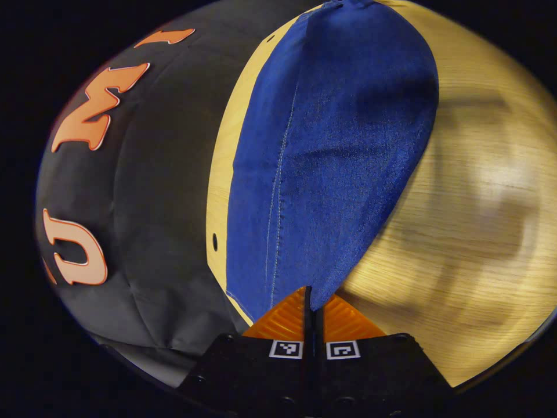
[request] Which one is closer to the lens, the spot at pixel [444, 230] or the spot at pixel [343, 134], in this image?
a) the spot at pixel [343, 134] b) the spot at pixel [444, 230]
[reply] b)
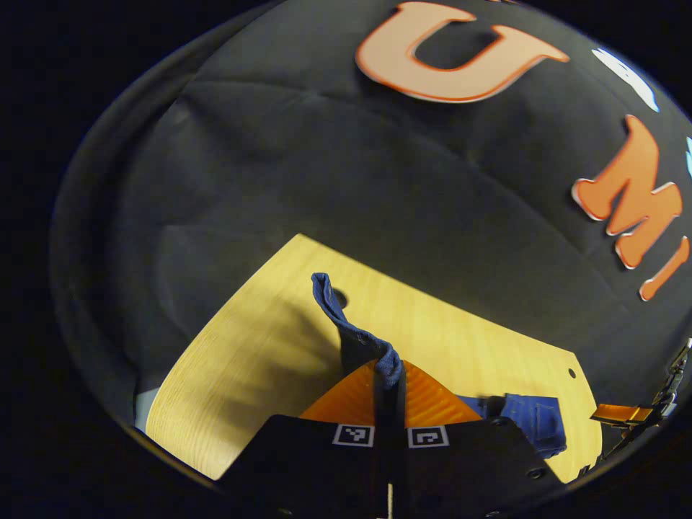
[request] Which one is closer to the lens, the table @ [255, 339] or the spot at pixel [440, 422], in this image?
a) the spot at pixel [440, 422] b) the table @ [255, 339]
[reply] a)
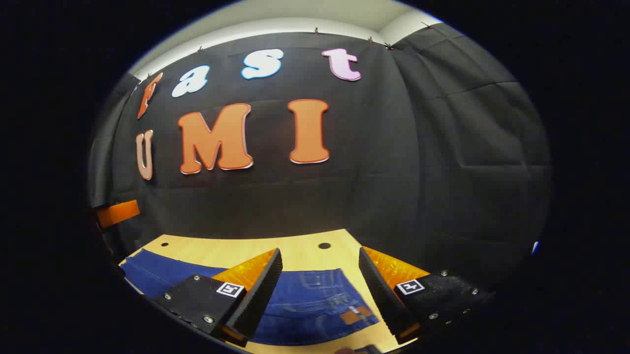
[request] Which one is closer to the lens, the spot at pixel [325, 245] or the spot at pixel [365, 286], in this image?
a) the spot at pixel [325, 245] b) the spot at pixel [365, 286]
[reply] b)
